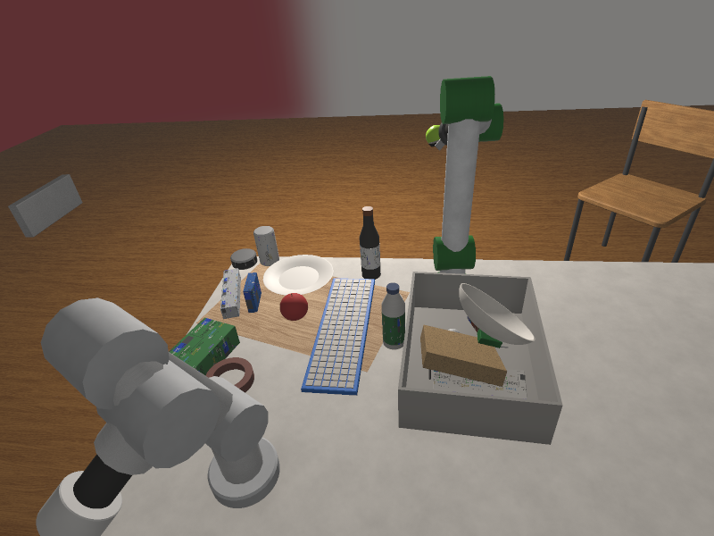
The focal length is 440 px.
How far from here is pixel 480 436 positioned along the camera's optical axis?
885 millimetres

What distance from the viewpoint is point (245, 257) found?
56.89 inches

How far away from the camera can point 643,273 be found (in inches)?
50.87

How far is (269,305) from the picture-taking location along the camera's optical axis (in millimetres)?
1282

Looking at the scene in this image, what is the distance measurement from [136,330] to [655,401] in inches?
39.66

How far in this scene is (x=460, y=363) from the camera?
0.877 metres

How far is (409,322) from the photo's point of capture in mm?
1004

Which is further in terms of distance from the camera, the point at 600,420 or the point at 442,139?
the point at 442,139

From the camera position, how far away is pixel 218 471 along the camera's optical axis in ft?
2.702

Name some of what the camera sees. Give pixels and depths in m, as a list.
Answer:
- can (244,259): 1.436 m
- keyboard (341,339): 1.123 m
- box (252,292): 1.220 m

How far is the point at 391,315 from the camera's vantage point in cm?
104.0

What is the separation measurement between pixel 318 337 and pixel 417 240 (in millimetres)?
1824

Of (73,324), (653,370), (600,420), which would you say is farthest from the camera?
(653,370)

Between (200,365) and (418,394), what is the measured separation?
52.0cm

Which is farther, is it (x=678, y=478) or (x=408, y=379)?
(x=408, y=379)

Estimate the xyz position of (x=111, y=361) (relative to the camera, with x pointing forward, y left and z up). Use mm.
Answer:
(489, 275, -104)

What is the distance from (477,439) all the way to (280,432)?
0.406m

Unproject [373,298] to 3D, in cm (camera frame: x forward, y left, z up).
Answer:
(127.8, -4.8, -9.0)
